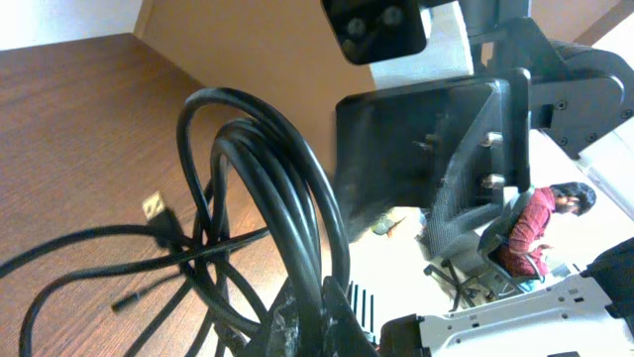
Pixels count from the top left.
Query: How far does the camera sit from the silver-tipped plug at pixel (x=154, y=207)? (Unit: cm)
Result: 50.0 cm
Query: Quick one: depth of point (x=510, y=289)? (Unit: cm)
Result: 253.3 cm
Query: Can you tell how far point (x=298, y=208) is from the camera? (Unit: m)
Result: 0.083 m
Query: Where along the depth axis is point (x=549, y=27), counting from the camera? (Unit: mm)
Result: 648 mm
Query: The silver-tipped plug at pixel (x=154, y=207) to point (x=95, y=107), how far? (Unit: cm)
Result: 23.6 cm
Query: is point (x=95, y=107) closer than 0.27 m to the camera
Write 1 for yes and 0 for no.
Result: 0
